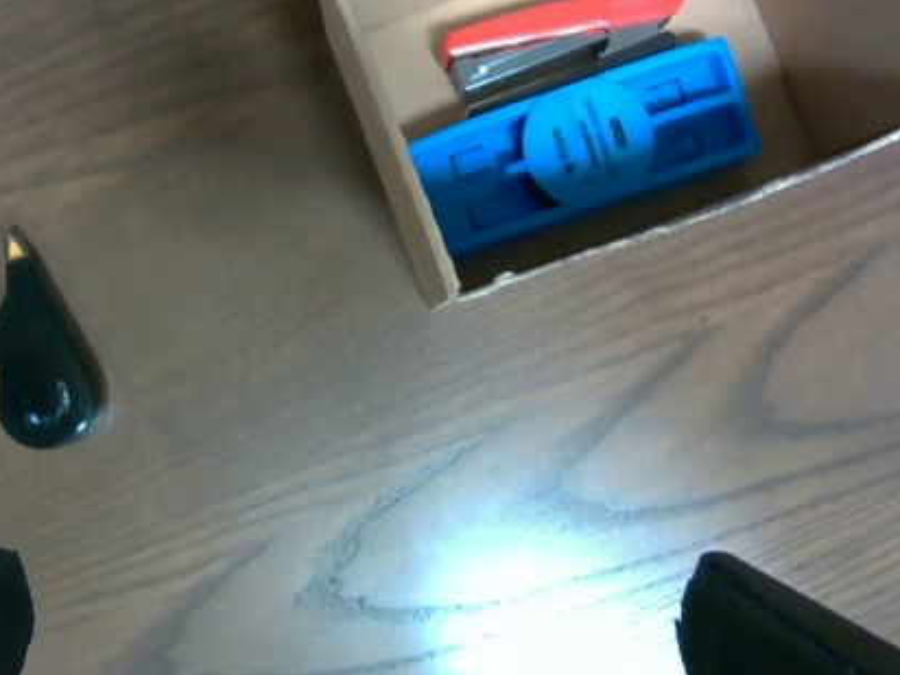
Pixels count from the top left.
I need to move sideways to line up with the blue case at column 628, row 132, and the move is 11.5 centimeters right.
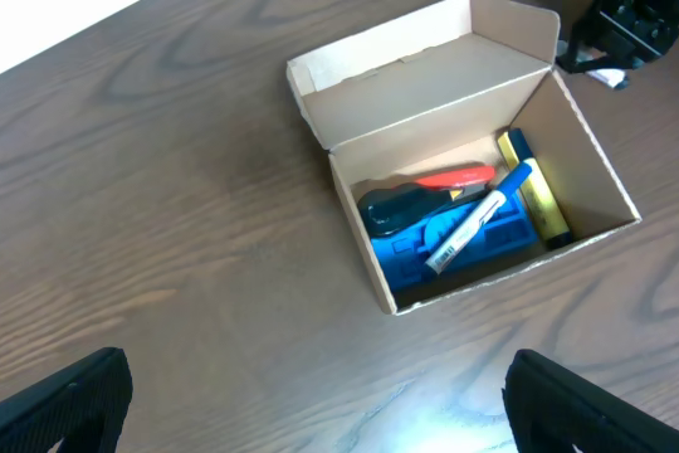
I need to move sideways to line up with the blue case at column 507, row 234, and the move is 17.6 centimeters right.
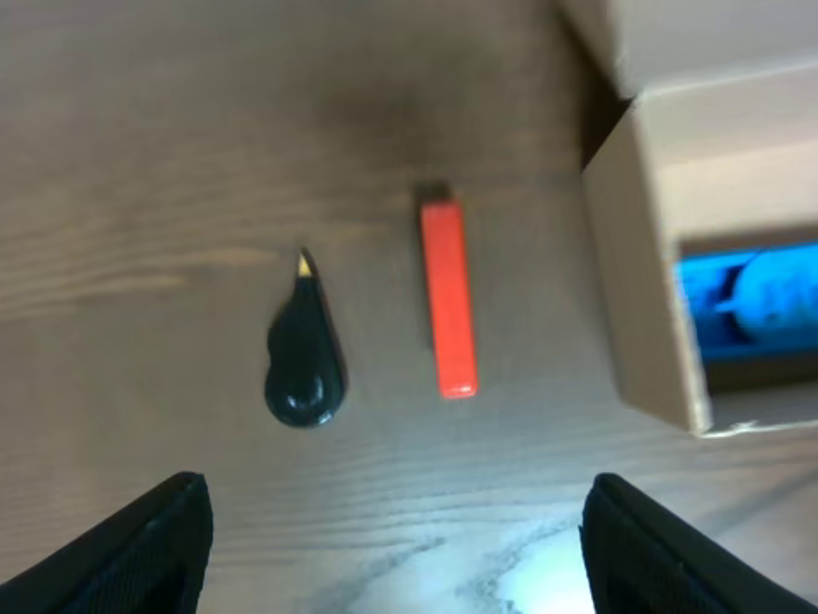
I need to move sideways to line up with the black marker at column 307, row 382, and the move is 4.7 centimeters left.
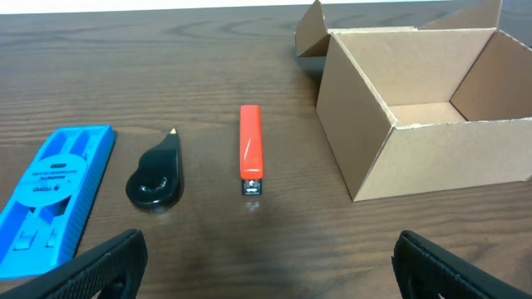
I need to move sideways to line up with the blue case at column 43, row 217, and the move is 17.6 centimeters left.
